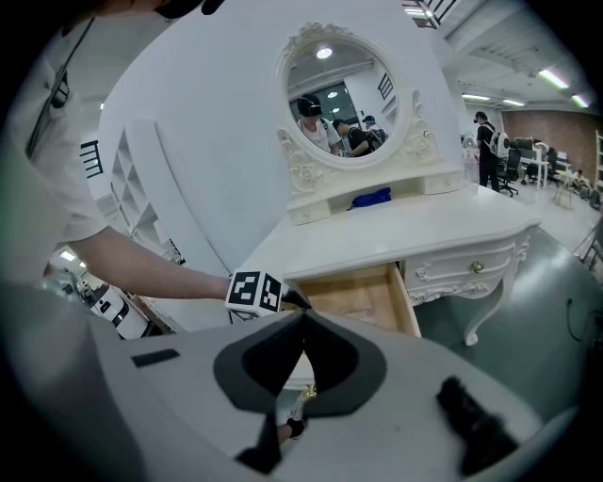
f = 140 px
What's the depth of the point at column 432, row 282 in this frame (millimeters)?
300 millimeters
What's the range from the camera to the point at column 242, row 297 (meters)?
0.186 meters
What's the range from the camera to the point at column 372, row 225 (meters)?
0.394 meters
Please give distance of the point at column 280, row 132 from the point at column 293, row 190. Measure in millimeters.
273 millimeters
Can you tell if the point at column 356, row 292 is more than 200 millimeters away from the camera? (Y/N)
Y
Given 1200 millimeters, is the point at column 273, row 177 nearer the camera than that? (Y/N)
Y
